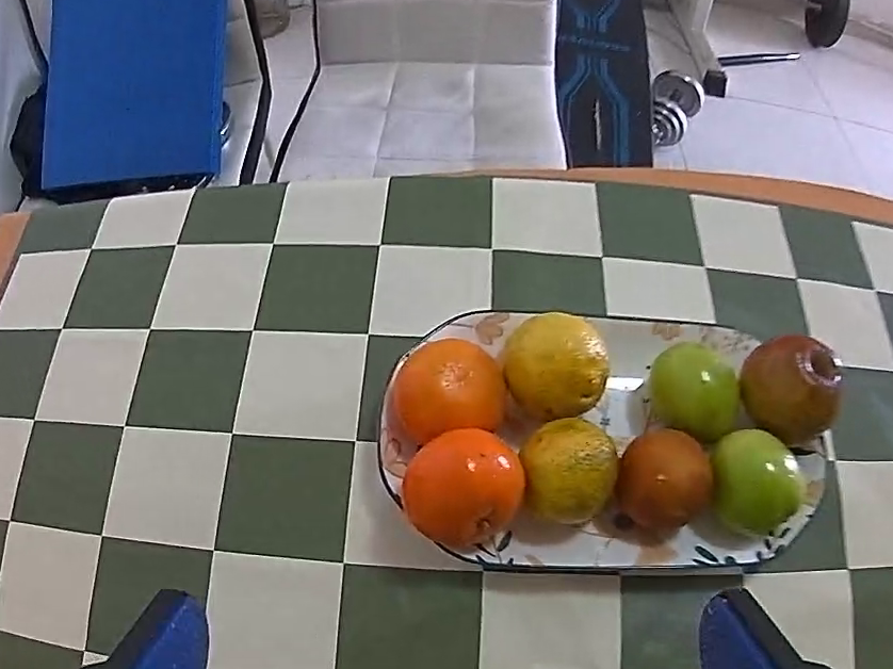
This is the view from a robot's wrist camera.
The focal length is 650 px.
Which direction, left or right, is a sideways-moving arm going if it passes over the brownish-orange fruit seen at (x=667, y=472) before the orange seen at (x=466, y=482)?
Left
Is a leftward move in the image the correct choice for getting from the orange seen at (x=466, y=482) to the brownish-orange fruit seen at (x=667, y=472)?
No
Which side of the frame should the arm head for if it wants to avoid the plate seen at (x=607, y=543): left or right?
Left
